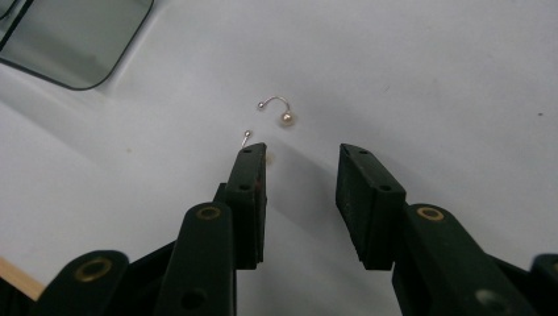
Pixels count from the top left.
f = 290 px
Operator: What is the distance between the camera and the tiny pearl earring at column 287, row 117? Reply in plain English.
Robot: That's 0.123 m.
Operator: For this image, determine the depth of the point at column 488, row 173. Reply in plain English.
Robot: The camera is 0.116 m from the point at column 488, row 173.
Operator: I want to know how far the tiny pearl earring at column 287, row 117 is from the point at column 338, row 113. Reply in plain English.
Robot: They're about 0.022 m apart.
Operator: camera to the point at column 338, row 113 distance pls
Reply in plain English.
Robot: The point at column 338, row 113 sits about 0.122 m away.
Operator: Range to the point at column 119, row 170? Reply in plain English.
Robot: Around 0.125 m.
